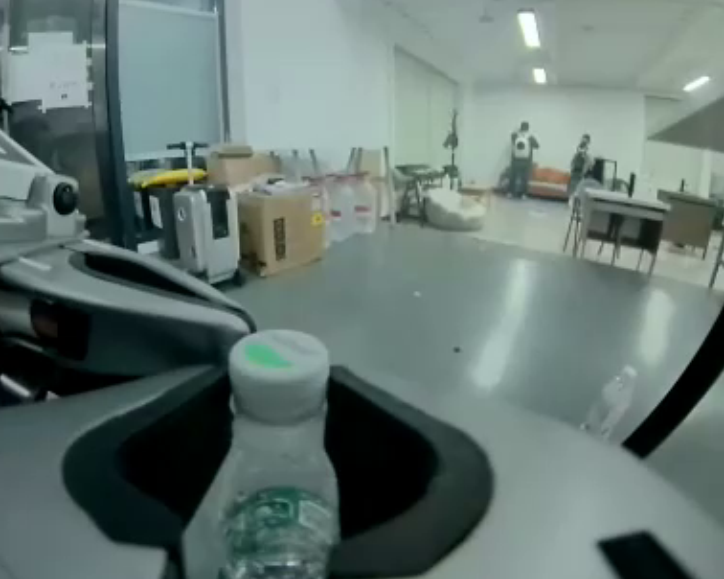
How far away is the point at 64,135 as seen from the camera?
3.375 feet

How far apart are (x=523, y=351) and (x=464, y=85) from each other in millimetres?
7084

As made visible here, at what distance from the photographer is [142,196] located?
1692 millimetres

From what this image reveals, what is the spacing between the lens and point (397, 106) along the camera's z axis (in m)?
3.865

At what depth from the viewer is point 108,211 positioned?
1497 mm

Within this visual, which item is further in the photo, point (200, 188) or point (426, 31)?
point (426, 31)

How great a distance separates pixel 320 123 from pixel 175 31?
1.623m

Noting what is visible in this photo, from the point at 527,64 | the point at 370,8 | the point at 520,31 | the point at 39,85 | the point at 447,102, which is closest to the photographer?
the point at 39,85

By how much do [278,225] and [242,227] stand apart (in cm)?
24.7

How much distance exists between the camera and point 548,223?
4328 mm

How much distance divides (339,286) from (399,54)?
13.399 feet

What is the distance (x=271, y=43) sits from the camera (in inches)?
69.53

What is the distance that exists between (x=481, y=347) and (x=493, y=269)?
955 millimetres

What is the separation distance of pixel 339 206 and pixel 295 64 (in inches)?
55.99

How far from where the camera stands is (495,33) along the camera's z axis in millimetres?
3382

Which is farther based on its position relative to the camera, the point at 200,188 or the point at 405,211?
the point at 405,211

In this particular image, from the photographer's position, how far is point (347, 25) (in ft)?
7.889

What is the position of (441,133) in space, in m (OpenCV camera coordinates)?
(1.788, -3.119, 5.483)

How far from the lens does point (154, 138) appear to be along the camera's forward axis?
157.8 centimetres

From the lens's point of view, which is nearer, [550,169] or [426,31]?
[426,31]

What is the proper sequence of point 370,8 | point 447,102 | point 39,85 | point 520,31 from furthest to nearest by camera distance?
point 447,102 → point 520,31 → point 370,8 → point 39,85

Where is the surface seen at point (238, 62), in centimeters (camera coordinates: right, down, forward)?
(-90.0, -177.8, 165.5)

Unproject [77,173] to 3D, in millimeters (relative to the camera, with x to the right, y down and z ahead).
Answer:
(-1889, -702, 1213)
